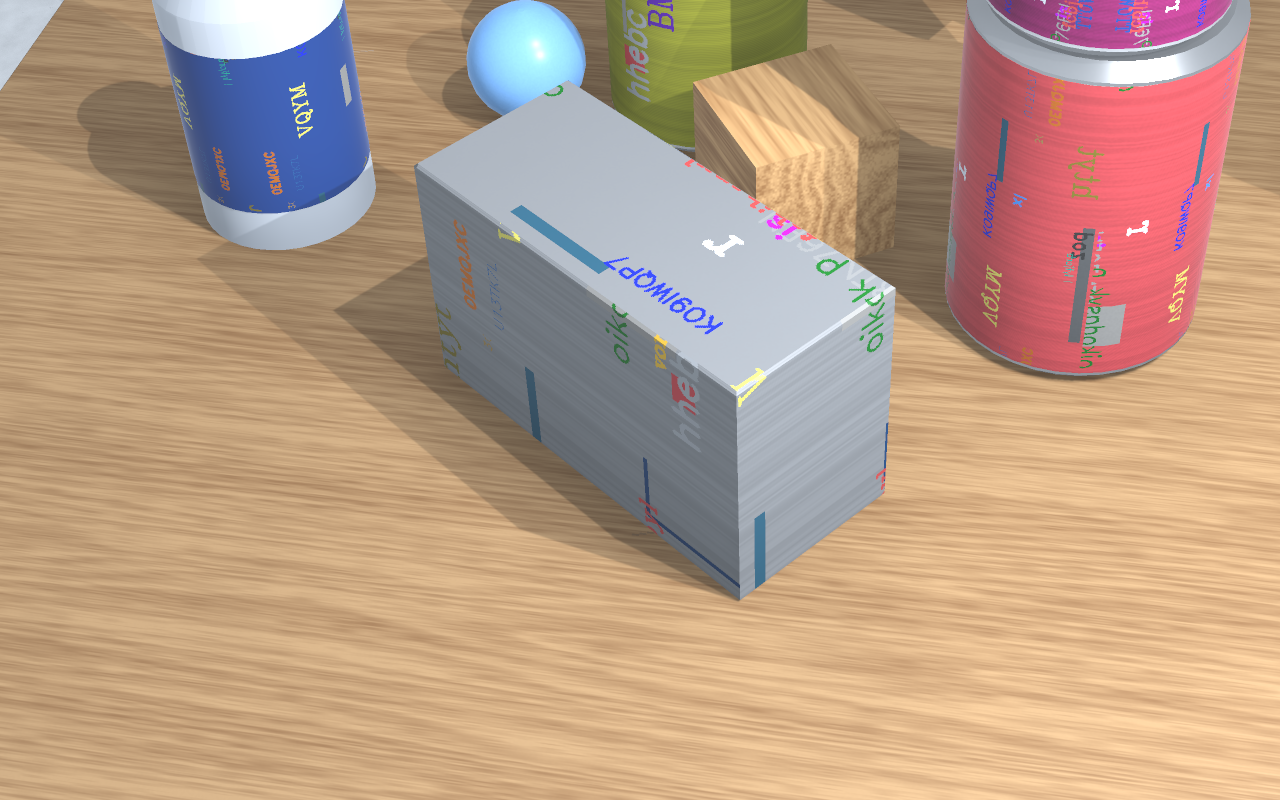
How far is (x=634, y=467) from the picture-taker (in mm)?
549

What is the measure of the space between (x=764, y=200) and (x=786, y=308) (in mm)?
105

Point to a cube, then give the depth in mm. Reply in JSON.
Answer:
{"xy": [805, 146], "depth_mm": 604}

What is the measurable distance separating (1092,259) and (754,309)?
0.358ft

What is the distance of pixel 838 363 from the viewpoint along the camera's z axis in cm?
51.4

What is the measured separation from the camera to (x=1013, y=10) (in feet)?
1.718

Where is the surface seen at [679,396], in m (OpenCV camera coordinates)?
(0.010, -0.001, 0.510)

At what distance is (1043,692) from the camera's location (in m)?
0.516

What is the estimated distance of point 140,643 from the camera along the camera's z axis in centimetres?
54.1

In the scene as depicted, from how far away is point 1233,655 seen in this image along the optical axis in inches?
20.54

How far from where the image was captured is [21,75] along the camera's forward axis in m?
0.730

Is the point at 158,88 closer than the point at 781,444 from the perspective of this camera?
No

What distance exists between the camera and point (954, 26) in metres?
0.726

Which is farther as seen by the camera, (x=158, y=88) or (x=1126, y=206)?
(x=158, y=88)

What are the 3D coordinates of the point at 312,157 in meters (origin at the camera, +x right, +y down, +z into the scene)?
(-0.101, -0.075, 0.634)

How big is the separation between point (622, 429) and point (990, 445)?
0.109 metres

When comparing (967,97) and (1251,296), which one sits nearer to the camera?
(967,97)

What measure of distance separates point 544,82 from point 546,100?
3.88 inches

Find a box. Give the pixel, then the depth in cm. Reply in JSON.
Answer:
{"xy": [661, 332], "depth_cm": 50.5}
